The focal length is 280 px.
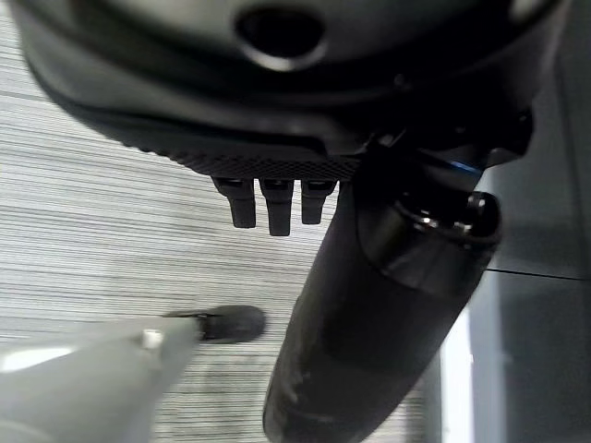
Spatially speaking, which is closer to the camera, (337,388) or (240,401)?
(337,388)

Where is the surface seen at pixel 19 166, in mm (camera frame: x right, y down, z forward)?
(-508, -115, 490)

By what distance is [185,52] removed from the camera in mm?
48

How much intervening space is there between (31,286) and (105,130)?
582 millimetres

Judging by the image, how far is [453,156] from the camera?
0.07 meters

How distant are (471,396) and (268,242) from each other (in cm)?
44.0

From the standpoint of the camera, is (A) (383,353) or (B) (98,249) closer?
(A) (383,353)

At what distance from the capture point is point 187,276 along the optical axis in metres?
0.53

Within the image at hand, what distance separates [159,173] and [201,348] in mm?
344

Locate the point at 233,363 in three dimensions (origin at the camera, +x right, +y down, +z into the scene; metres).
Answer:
(-0.140, 0.241, 0.519)

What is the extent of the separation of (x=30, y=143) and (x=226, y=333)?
0.49 m

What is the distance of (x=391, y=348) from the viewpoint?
0.08 metres

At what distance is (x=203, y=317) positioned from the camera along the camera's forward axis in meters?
0.51

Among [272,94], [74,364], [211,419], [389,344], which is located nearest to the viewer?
[272,94]

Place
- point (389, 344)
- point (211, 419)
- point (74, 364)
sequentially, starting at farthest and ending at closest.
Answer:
point (211, 419)
point (74, 364)
point (389, 344)

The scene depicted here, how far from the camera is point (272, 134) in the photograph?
0.06 m

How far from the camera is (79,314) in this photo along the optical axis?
1.544 feet

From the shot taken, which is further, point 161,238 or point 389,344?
point 161,238

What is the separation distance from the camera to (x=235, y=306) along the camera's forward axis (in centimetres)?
53.4

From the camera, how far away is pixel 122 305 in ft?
1.60

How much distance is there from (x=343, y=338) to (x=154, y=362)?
9.56 inches

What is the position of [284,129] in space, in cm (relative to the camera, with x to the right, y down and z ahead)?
(-0.5, -2.2, 6.0)

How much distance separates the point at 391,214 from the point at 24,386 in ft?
0.58
